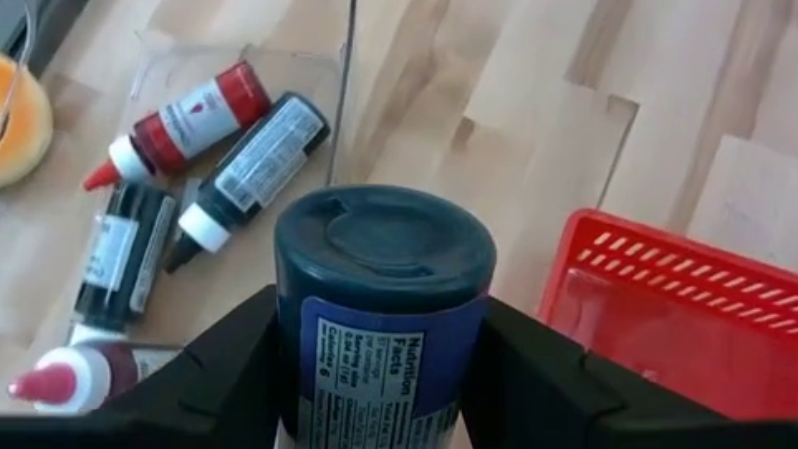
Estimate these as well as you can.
the bottle near (222,106) estimated length: 0.12 metres
estimated width of the bottle near (222,106): 0.03 metres
the bottle near (222,106) z distance from camera: 0.29 metres
